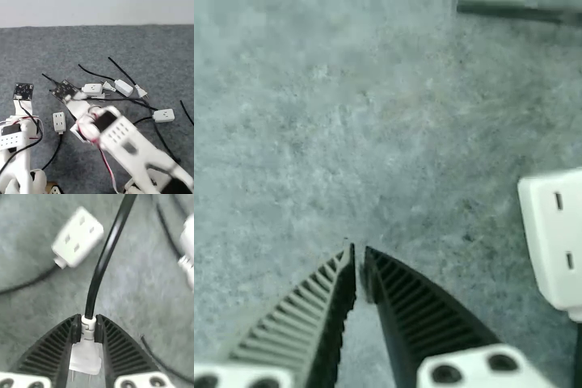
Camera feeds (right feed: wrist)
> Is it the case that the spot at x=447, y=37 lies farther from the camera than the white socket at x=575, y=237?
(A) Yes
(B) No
(A) Yes
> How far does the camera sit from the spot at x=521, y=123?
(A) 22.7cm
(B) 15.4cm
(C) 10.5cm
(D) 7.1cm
(B) 15.4cm
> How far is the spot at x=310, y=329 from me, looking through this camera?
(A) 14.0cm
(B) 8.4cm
(B) 8.4cm
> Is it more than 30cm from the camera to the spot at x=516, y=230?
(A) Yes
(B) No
(B) No
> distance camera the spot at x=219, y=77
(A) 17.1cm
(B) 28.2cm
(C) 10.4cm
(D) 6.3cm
(A) 17.1cm
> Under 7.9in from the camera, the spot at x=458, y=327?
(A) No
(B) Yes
(B) Yes
